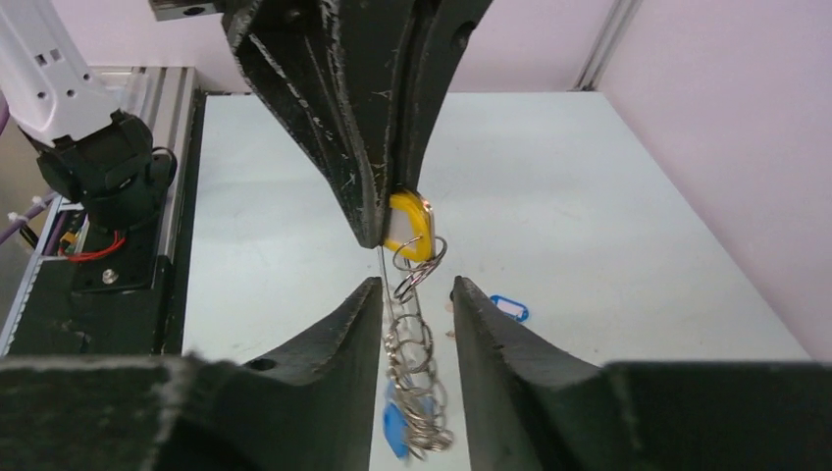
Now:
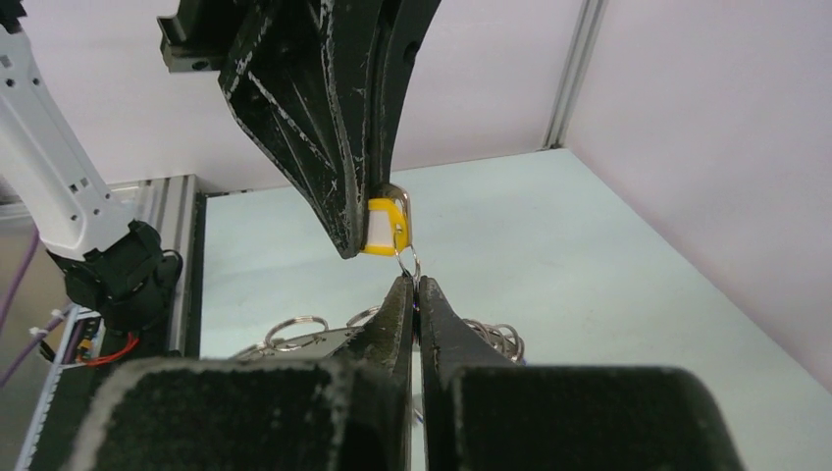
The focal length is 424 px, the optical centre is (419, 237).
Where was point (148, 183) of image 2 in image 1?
[142, 70]
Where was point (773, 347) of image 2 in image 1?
[781, 328]
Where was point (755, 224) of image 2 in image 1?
[796, 200]
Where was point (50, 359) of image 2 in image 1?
[33, 247]
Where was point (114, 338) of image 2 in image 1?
[98, 234]
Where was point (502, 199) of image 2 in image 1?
[525, 139]
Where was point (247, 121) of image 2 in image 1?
moved
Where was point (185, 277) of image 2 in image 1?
[179, 179]
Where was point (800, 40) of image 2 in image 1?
out of view
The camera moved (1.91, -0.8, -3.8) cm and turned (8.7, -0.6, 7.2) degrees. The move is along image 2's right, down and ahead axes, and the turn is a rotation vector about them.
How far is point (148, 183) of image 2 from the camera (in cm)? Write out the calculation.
Same point in image 1: (142, 70)
Lens distortion: small
Corrected for the turn = (142, 70) rotated by (-8.7, 0.6, -7.2) degrees = (145, 175)
Disparity in y = 175 - 183 = -8 px, too small to triangulate
Depth ≈ 72.4 cm
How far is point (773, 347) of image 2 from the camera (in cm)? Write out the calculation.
Same point in image 1: (781, 328)
Lens distortion: small
Corrected for the turn = (781, 328) rotated by (-8.7, 0.6, -7.2) degrees = (816, 349)
Disparity in x = 816 - 773 = 43 px
Pixels from centre = 816 - 419 = 397 px
Depth = (focal length · move right - pixels from centre · move ahead) / disparity = (424 · 1.91 - 397 · (-3.8)) / 43 = (809.84 - (-1508.6)) / 43 = 2318.44 / 43 = 53.9 cm
